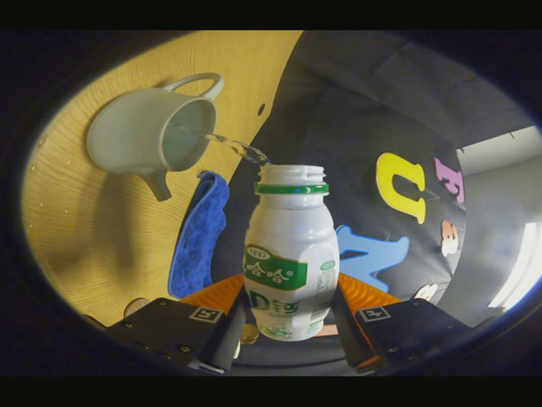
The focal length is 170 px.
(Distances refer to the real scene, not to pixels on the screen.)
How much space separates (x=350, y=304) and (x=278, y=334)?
6.9 cm

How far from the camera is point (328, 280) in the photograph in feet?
0.297

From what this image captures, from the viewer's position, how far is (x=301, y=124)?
18.62 inches

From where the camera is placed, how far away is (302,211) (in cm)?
8.6

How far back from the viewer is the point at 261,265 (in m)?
0.087

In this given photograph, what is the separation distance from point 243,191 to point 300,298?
41.9 centimetres

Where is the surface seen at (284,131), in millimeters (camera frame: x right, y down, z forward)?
(38, -251, 477)

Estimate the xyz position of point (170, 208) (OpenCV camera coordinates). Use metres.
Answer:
(-0.139, 0.004, 0.204)

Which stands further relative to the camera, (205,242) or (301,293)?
(205,242)

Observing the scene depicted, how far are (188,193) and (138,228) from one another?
0.388 feet

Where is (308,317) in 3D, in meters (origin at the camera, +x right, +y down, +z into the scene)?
(0.026, 0.091, 0.092)

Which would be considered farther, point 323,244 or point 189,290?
point 189,290

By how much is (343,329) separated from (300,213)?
86 mm

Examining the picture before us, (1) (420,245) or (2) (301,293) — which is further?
(1) (420,245)

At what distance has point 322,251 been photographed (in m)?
0.084

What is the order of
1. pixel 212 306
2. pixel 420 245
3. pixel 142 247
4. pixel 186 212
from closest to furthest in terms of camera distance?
pixel 212 306 → pixel 142 247 → pixel 186 212 → pixel 420 245

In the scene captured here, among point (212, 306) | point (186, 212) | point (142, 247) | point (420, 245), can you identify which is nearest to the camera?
point (212, 306)

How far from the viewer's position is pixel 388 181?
452mm

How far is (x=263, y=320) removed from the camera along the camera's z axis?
9.8 cm

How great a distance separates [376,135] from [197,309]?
2.072ft

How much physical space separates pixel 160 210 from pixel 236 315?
0.172 meters

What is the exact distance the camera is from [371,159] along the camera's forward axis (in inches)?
17.88

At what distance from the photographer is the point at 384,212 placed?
469 millimetres
